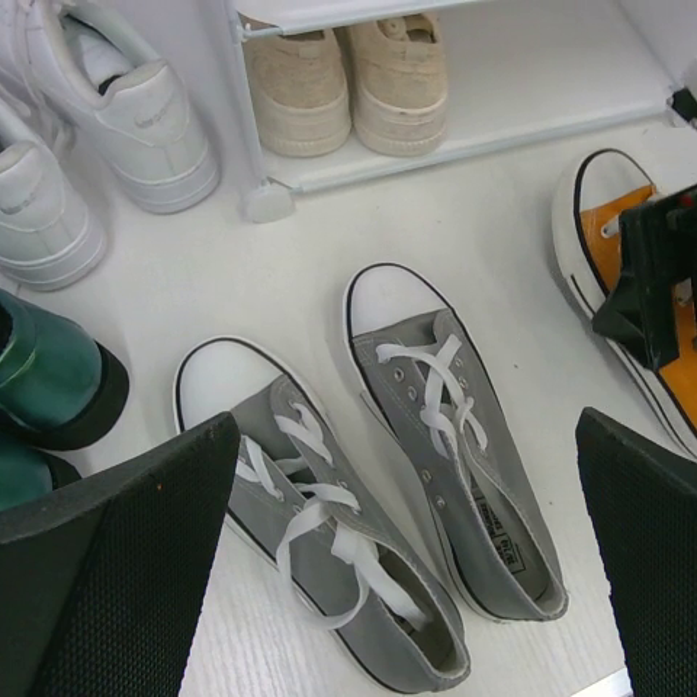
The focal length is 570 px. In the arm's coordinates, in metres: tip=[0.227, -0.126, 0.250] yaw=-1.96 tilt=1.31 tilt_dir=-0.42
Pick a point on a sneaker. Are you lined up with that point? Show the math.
Sneaker: at (76, 57)
Where the gripper would land if it went straight down: (375, 519)
Gap right in the image: about -0.218 m
Gap up in the image: about 0.311 m
Image right, in the arm's axes = (cos(yaw), sin(yaw)) = (cos(-1.96), sin(-1.96)) = (-0.379, -0.925)
Image up, in the arm's axes = (-sin(yaw), cos(yaw)) = (0.925, -0.379)
Move = gap right * image right + gap up * image up = -0.218 * (-0.379, -0.925) + 0.311 * (0.925, -0.379) = (0.370, 0.084) m
New position = tip + move = (0.227, -0.126) + (0.370, 0.084) = (0.597, -0.042) m
Distance to move = sqrt(0.370^2 + 0.084^2) = 0.379 m
Lined up (within 0.02 m)? 0.379 >= 0.02, so no
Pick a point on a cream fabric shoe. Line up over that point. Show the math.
Cream fabric shoe: at (295, 71)
Where the gripper would land if it went straight down: (375, 519)
Gap right in the image: about -0.065 m
Gap up in the image: about 0.311 m
Image right, in the arm's axes = (cos(yaw), sin(yaw)) = (cos(-1.96), sin(-1.96)) = (-0.379, -0.925)
Image up, in the arm's axes = (-sin(yaw), cos(yaw)) = (0.925, -0.379)
Move = gap right * image right + gap up * image up = -0.065 * (-0.379, -0.925) + 0.311 * (0.925, -0.379) = (0.312, -0.058) m
New position = tip + move = (0.227, -0.126) + (0.312, -0.058) = (0.539, -0.184) m
Distance to move = sqrt(0.312^2 + (-0.058)^2) = 0.317 m
Lined up before the move (within 0.02 m)? 0.317 >= 0.02, so no
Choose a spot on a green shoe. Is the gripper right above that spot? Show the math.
Green shoe: at (21, 371)
Where the gripper would land if it went straight down: (375, 519)
Gap right in the image: about -0.189 m
Gap up in the image: about 0.070 m
Image right, in the arm's axes = (cos(yaw), sin(yaw)) = (cos(-1.96), sin(-1.96)) = (-0.379, -0.925)
Image up, in the arm's axes = (-sin(yaw), cos(yaw)) = (0.925, -0.379)
Move = gap right * image right + gap up * image up = -0.189 * (-0.379, -0.925) + 0.070 * (0.925, -0.379) = (0.136, 0.148) m
New position = tip + move = (0.227, -0.126) + (0.136, 0.148) = (0.363, 0.022) m
Distance to move = sqrt(0.136^2 + 0.148^2) = 0.201 m
Lined up (within 0.02 m)? 0.201 >= 0.02, so no
